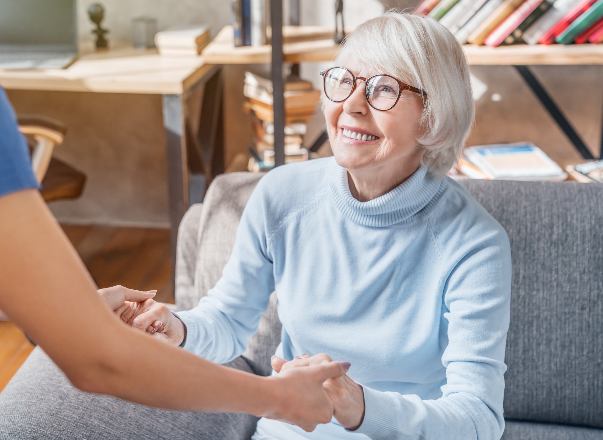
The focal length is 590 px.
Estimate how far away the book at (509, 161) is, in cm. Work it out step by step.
Edges: (463, 151), (567, 176)
Actual span ≈ 37.3 cm
Span in the image = √((567 − 463)² + (176 − 151)²) = 107 px
Distance = focal length × actual span / span in the image = 590 × 37.3 / 107 = 205.7 cm
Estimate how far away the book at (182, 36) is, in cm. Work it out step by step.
Edges: (154, 40), (209, 35)
Actual span ≈ 21.3 cm
Span in the image = √((209 − 154)² + (40 − 35)²) = 55 px
Distance = focal length × actual span / span in the image = 590 × 21.3 / 55 = 228.5 cm
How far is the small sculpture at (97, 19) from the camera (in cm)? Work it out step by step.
Edges: (94, 3), (104, 48)
Actual span ≈ 19.3 cm
Span in the image = √((104 − 94)² + (48 − 3)²) = 46 px
Distance = focal length × actual span / span in the image = 590 × 19.3 / 46 = 247.5 cm
